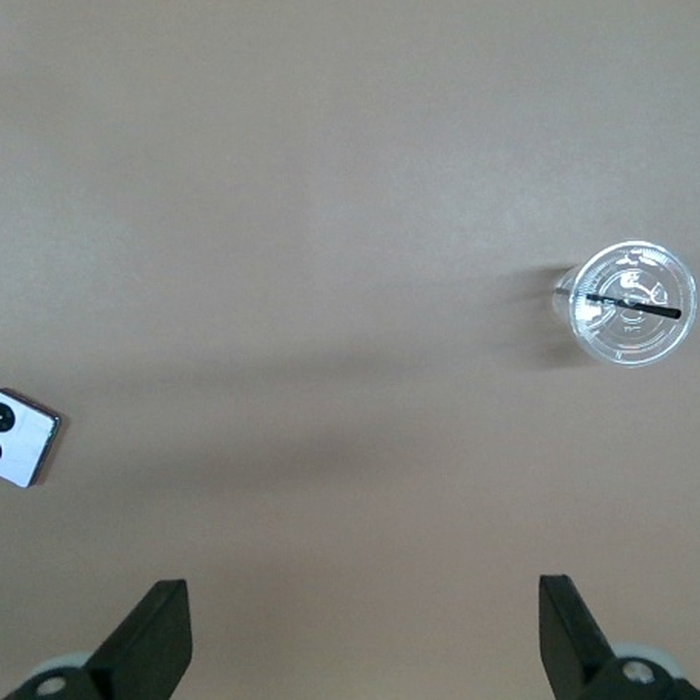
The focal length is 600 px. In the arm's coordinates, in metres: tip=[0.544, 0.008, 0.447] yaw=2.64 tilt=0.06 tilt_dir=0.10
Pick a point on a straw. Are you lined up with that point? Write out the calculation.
Straw: at (630, 304)
Going straight down, the gripper lands at: (409, 364)
Error right in the picture ≈ 0.175 m
Error up in the picture ≈ 0.065 m
Picture right, in the arm's axes = (cos(yaw), sin(yaw)) = (cos(2.64), sin(2.64)) = (-0.877, 0.481)
Picture up, in the arm's axes = (-sin(yaw), cos(yaw)) = (-0.481, -0.877)
Move = error right × picture right + error up × picture up = 0.175 × (-0.877, 0.481) + 0.065 × (-0.481, -0.877) = (-0.185, 0.027) m
New position = tip + move = (0.544, 0.008) + (-0.185, 0.027) = (0.359, 0.035) m
Distance to move = √((-0.185)² + 0.027²) = 0.187 m
Lined up (within 0.02 m)? 0.187 ≥ 0.02, so no
